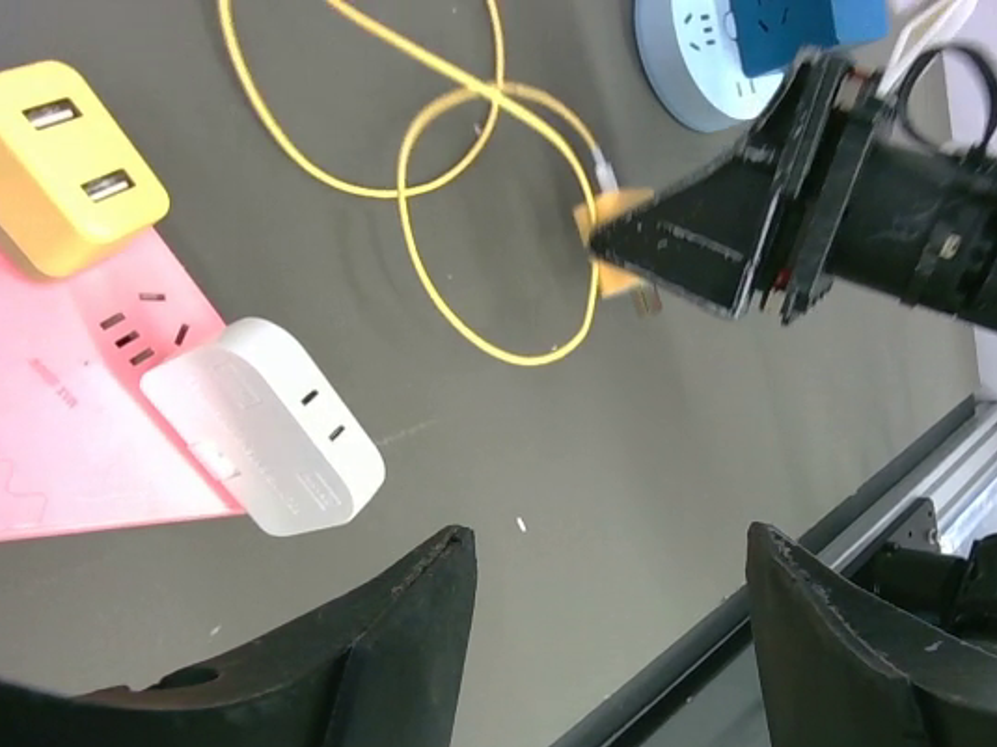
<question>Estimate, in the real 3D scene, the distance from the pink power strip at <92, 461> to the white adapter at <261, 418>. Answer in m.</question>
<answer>Around 0.053m.</answer>
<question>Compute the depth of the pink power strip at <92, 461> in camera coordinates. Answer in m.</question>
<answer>Around 0.208m.</answer>
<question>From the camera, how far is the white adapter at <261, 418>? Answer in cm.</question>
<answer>Around 20.4cm.</answer>
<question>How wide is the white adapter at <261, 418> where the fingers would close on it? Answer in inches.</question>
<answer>Around 2.5in.</answer>
